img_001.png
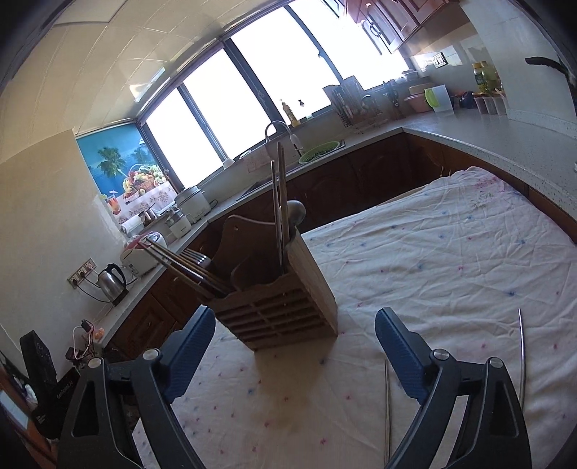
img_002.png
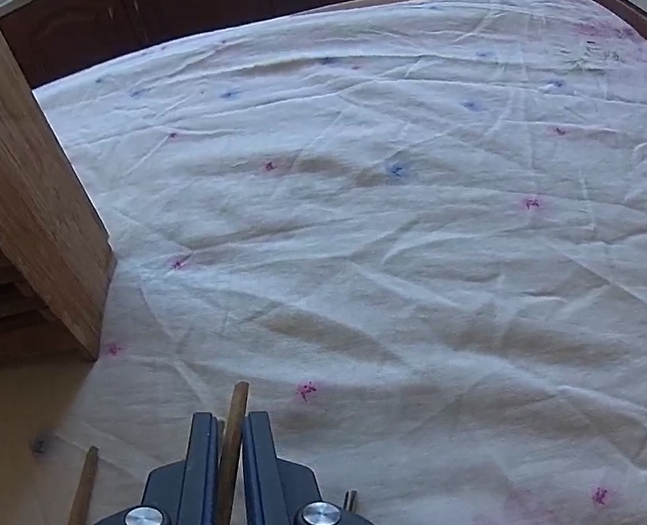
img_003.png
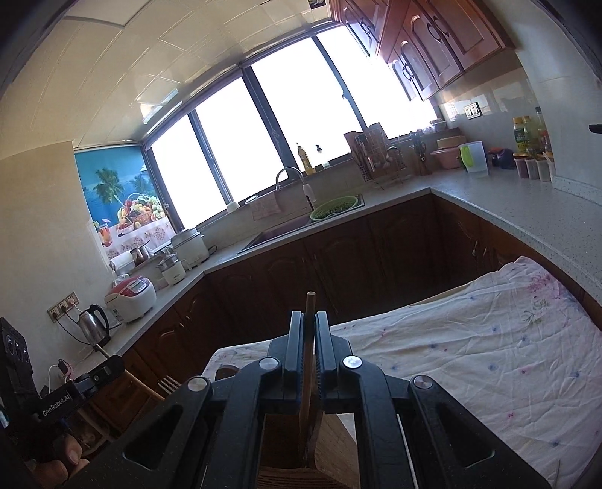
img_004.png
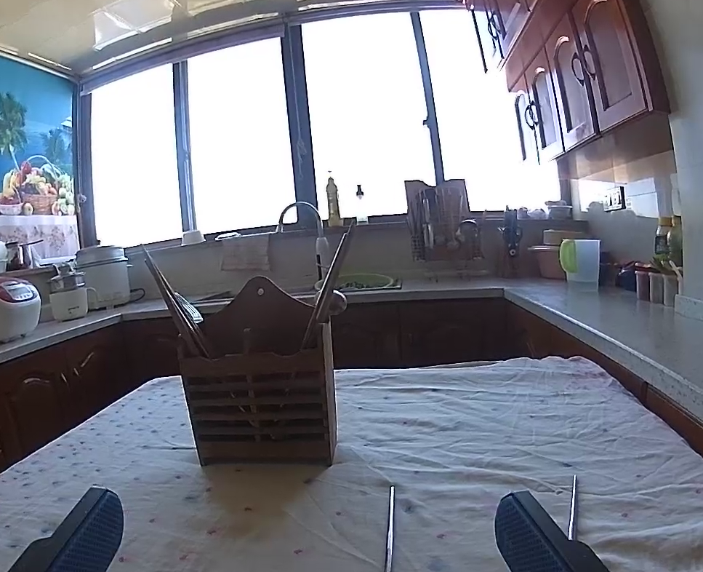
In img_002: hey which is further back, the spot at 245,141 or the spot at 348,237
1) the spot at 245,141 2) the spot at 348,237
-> 1)
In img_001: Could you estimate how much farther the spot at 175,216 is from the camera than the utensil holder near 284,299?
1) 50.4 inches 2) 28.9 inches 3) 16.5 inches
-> 1)
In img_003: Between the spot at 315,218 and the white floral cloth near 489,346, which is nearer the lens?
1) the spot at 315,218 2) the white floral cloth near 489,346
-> 2)
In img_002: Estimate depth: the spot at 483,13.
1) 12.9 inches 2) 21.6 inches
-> 1)
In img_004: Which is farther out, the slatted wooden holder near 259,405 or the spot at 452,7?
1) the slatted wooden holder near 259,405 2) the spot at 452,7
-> 2)
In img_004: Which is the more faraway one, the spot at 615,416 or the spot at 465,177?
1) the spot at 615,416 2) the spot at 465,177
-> 2)
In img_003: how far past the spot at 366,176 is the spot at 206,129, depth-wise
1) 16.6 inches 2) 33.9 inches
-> 1)
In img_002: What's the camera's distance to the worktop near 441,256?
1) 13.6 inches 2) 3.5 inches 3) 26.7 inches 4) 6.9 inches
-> 4)
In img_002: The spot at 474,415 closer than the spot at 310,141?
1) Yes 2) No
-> 1)
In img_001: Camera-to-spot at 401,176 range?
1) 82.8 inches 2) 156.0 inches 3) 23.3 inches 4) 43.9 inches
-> 4)
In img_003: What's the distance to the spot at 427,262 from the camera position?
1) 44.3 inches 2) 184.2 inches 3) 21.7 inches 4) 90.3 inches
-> 1)
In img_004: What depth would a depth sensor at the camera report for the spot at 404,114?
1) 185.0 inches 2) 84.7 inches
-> 2)
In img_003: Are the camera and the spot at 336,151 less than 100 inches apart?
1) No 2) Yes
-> 2)
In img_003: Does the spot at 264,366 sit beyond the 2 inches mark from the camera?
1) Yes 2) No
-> 1)
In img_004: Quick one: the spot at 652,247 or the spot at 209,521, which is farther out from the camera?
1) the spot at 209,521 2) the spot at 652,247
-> 2)
